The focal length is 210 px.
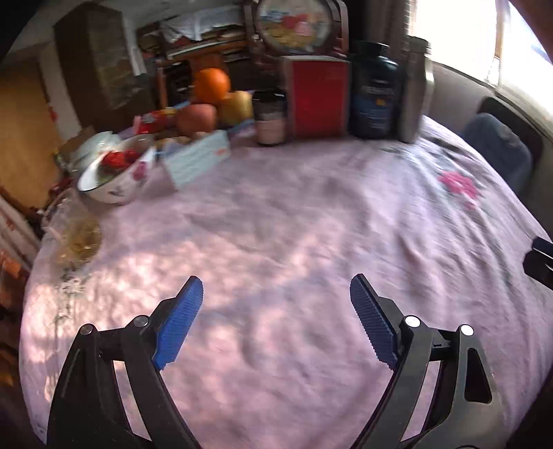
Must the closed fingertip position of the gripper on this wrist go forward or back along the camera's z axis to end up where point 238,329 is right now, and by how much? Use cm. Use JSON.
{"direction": "forward", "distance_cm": 2.5}

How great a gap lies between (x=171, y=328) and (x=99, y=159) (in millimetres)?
386

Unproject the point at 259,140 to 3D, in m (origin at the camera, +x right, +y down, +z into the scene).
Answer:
(-0.030, -0.134, 0.337)

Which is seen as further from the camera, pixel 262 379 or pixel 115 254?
pixel 115 254

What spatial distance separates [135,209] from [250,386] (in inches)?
10.59

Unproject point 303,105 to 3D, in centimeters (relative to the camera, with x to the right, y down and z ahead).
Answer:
(4.1, -18.2, 29.8)

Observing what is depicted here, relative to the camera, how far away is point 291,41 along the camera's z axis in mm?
365

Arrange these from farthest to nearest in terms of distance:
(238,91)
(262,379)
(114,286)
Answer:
(238,91) → (114,286) → (262,379)

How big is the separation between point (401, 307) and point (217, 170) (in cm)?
28.8

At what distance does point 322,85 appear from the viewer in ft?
0.898

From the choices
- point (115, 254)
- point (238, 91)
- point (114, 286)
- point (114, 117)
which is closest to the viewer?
point (114, 286)

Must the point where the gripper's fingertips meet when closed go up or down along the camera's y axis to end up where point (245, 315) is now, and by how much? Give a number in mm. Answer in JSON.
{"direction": "down", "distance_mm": 43}

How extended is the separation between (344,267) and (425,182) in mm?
194

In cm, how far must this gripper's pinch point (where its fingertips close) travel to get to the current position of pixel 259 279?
5.9

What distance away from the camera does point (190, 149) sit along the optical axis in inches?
10.43

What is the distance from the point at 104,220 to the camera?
25.0 centimetres

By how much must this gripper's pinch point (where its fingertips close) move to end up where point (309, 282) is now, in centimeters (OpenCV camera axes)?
(2.8, 1.9, 4.9)

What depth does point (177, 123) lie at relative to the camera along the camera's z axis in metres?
0.344

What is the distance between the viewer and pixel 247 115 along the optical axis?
37.8 cm

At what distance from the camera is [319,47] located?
1.276ft

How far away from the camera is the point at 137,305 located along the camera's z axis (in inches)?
6.57

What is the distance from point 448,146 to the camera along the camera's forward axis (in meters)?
0.316

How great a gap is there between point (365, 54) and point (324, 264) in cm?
32.8

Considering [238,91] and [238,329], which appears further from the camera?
[238,91]

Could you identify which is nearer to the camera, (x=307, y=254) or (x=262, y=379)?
(x=262, y=379)

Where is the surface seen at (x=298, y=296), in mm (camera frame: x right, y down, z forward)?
(18, 63, 172)

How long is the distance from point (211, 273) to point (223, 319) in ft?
0.158
